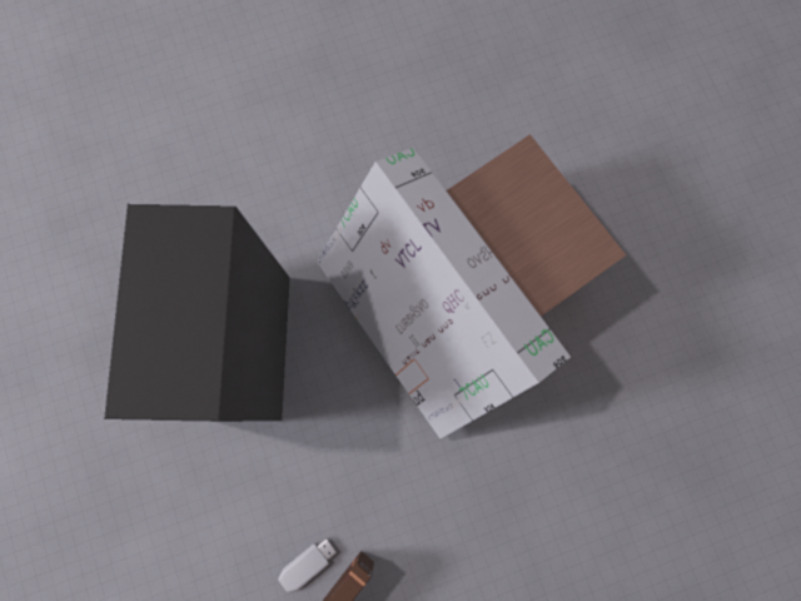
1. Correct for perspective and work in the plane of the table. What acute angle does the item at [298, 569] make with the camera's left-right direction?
38°
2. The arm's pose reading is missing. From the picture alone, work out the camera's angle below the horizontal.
79°
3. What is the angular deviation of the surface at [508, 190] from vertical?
90°
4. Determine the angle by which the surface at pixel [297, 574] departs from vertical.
90°
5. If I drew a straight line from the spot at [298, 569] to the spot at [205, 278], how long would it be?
21.5 cm
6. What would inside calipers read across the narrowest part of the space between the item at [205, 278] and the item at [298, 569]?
8.1 cm
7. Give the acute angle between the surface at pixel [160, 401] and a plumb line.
90°
